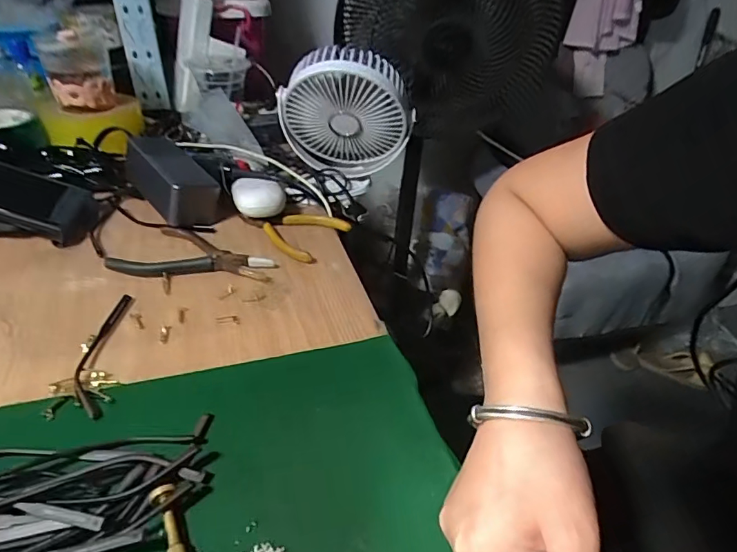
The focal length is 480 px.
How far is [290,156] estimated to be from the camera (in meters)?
0.68

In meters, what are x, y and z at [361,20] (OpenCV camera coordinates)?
(-0.016, -0.574, 1.071)

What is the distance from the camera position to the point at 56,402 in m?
0.33

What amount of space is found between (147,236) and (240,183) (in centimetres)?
11.8

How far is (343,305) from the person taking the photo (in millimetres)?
428

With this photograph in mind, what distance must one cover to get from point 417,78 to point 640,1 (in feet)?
2.80

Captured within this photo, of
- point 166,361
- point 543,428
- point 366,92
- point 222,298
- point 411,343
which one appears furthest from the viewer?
point 411,343

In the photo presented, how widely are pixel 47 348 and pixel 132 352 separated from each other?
0.07 m

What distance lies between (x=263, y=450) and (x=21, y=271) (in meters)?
0.32

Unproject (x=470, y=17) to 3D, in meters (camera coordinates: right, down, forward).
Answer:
(0.202, -0.508, 0.938)

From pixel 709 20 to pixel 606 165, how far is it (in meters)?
1.67

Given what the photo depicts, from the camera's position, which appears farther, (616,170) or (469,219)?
(469,219)

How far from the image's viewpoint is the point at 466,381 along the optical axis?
4.519 feet

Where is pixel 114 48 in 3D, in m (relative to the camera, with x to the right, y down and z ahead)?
(-0.395, -0.353, 0.740)

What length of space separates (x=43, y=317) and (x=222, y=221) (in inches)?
7.57

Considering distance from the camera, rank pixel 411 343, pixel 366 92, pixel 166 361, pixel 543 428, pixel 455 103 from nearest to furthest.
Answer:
pixel 543 428, pixel 166 361, pixel 366 92, pixel 455 103, pixel 411 343

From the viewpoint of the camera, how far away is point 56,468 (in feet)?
0.95

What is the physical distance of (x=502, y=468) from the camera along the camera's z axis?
21.9 centimetres

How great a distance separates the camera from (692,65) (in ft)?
5.11

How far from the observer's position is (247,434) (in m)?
0.32

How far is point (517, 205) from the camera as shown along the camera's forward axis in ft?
1.14

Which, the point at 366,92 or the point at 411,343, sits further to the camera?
the point at 411,343
